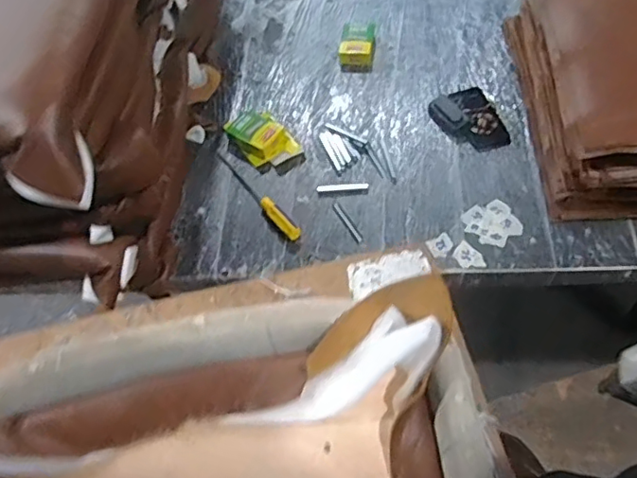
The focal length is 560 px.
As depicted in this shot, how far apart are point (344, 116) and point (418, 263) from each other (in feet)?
2.096

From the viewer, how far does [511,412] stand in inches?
52.03

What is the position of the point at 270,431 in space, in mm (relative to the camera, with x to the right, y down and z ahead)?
(-47, 188, 553)

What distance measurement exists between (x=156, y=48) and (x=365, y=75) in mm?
483

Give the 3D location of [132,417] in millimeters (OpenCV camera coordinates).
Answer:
(-189, 183, 582)

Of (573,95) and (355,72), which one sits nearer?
(573,95)

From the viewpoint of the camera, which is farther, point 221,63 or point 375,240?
point 221,63

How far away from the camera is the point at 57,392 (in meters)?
0.598

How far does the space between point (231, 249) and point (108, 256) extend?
9.33 inches

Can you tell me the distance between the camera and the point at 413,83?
4.198 ft

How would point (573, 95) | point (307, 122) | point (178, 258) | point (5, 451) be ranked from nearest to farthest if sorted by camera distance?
point (5, 451) < point (573, 95) < point (178, 258) < point (307, 122)

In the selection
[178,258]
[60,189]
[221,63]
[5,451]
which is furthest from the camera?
[221,63]

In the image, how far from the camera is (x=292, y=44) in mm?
1411

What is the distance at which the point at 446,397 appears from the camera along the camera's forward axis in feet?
1.791

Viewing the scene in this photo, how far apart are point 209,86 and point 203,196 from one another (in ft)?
0.807

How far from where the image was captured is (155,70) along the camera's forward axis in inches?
42.35

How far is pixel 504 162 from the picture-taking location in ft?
3.720

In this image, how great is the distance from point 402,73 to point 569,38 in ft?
1.265

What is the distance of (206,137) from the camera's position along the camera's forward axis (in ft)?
4.144

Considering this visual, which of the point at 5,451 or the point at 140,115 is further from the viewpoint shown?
the point at 140,115

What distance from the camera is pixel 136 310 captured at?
27.77 inches

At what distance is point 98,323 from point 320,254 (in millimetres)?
471

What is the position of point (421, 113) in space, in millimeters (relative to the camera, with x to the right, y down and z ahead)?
(226, -276, 1229)
